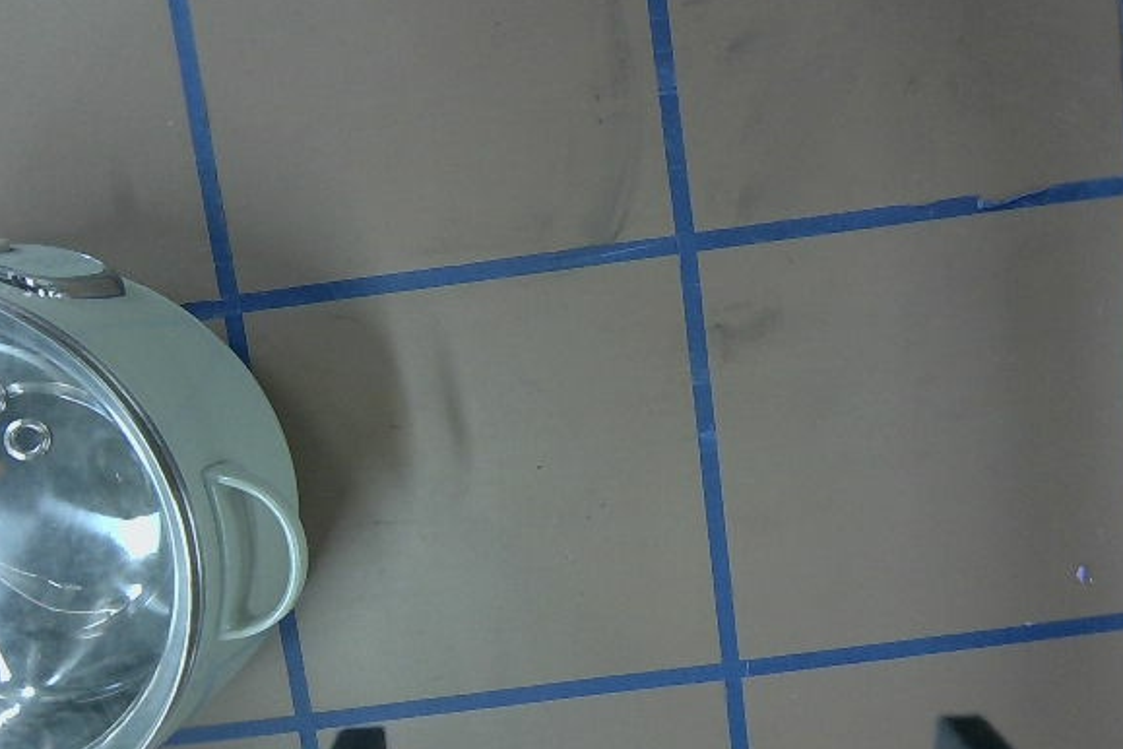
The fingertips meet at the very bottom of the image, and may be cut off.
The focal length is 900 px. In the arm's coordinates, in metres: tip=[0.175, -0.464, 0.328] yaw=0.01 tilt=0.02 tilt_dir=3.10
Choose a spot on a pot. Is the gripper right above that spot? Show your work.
Pot: at (132, 534)
Going straight down, the gripper lands at: (622, 459)
Gap right in the image ≈ -0.244 m
Gap up in the image ≈ -0.027 m
Image right, in the arm's axes = (cos(yaw), sin(yaw)) = (cos(0.01), sin(0.01)) = (1.000, 0.010)
Image up, in the arm's axes = (-sin(yaw), cos(yaw)) = (-0.010, 1.000)
Move = gap right × image right + gap up × image up = -0.244 × (1.000, 0.010) + (-0.027) × (-0.010, 1.000) = (-0.244, -0.029) m
New position = tip + move = (0.175, -0.464) + (-0.244, -0.029) = (-0.069, -0.493) m
Length of the move = √((-0.244)² + (-0.029)²) = 0.246 m
Lined up (within 0.02 m)? 0.246 ≥ 0.02, so no
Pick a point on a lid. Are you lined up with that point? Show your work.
Lid: at (76, 544)
Going straight down, the gripper lands at: (622, 459)
Gap right in the image ≈ -0.271 m
Gap up in the image ≈ -0.030 m
Image right, in the arm's axes = (cos(yaw), sin(yaw)) = (cos(0.01), sin(0.01)) = (1.000, 0.010)
Image up, in the arm's axes = (-sin(yaw), cos(yaw)) = (-0.010, 1.000)
Move = gap right × image right + gap up × image up = -0.271 × (1.000, 0.010) + (-0.030) × (-0.010, 1.000) = (-0.271, -0.033) m
New position = tip + move = (0.175, -0.464) + (-0.271, -0.033) = (-0.096, -0.497) m
Length of the move = √((-0.271)² + (-0.033)²) = 0.273 m
Lined up (within 0.02 m)? 0.273 ≥ 0.02, so no
